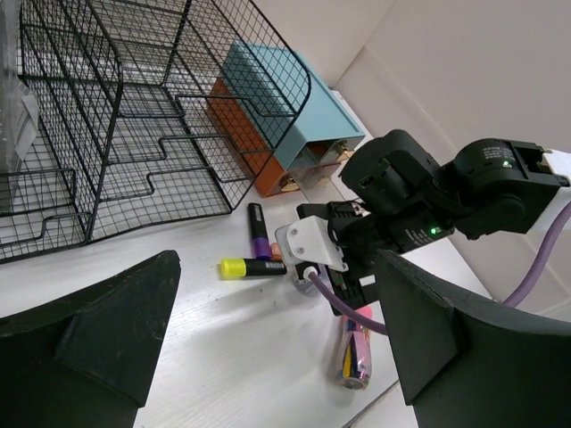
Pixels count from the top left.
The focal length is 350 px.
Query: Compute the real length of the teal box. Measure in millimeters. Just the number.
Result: 259
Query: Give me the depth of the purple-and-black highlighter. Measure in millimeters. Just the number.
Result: 548
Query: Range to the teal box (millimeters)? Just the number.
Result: 558
